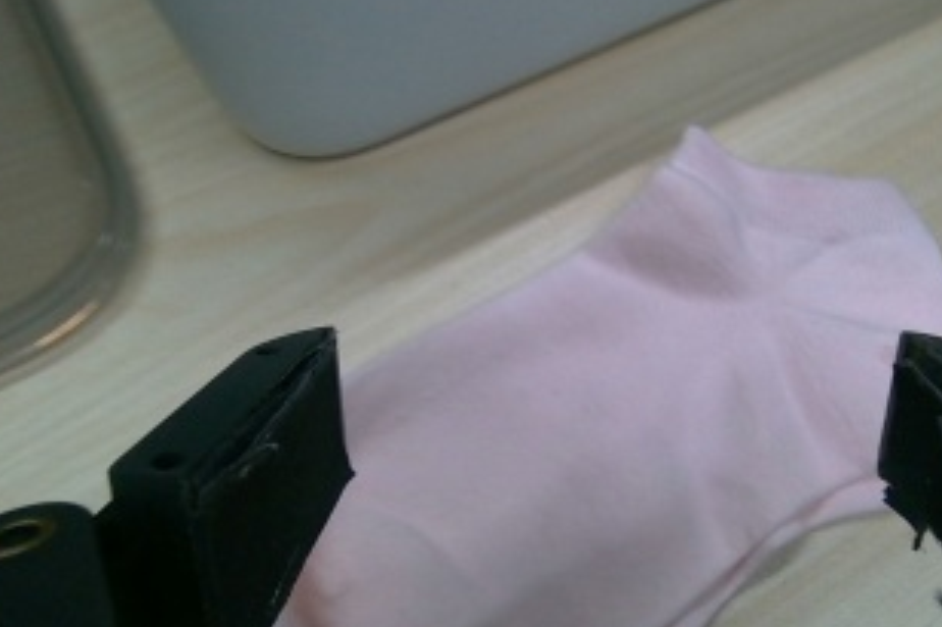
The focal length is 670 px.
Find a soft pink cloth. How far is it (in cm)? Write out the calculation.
Pixel: (619, 432)
Endpoints: (479, 309), (708, 623)
Size in pixels = √((708 − 479)² + (623 − 309)²) = 389 px
Actual size ≈ 8.8 cm
Distance = focal length × actual size ÷ size in pixels = 670 × 8.8 ÷ 389 = 15.2 cm
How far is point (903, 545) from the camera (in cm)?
14.6
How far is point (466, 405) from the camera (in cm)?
15.5
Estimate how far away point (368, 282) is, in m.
0.168
